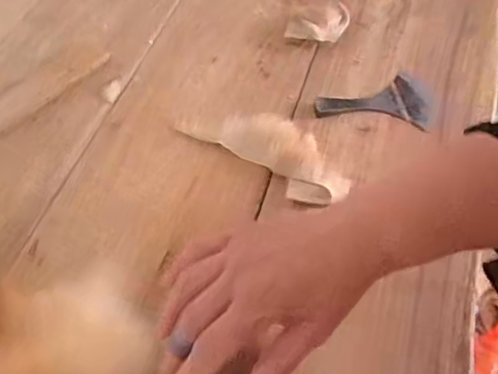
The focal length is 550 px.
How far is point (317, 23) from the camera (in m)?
0.703
